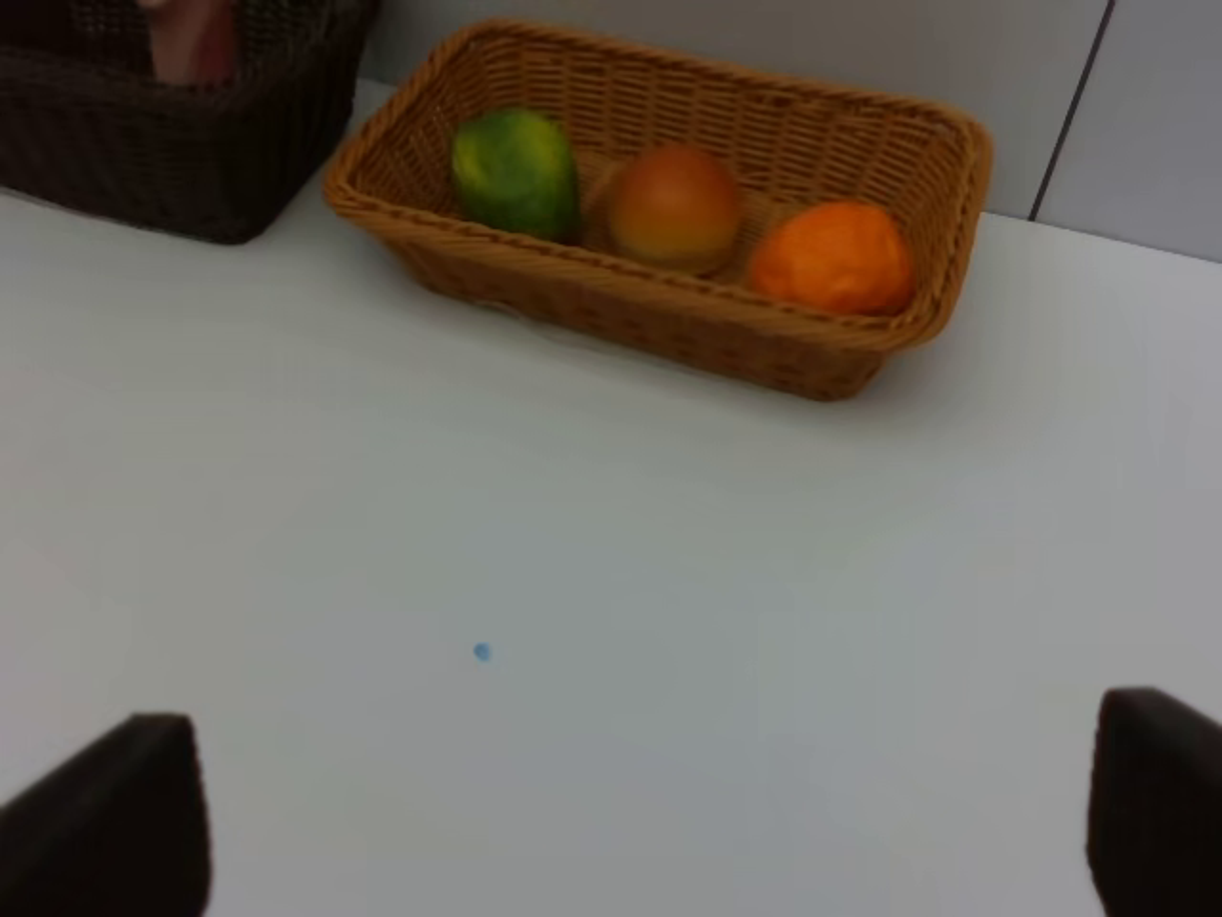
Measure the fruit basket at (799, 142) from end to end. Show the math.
Real size ≈ 28.1 cm
Edge pixels: (365, 126), (966, 273)
Size in pixels = sqrt((966 - 365)^2 + (273 - 126)^2) = 619 px
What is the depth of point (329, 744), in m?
0.408
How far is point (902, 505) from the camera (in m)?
0.498
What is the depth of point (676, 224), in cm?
54.9
